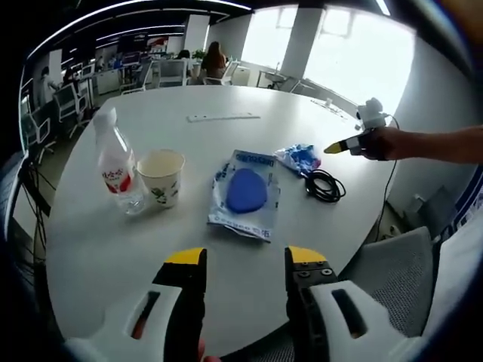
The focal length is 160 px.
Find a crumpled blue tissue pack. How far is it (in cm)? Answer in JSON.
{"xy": [298, 157], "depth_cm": 40.8}
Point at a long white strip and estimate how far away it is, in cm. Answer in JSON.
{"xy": [224, 117], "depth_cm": 54.7}
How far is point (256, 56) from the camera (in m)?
3.20
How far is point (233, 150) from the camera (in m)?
0.40
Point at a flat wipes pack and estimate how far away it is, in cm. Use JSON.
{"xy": [259, 222], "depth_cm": 25.7}
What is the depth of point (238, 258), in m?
0.21
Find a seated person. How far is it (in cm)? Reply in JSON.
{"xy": [214, 59], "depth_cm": 191.1}
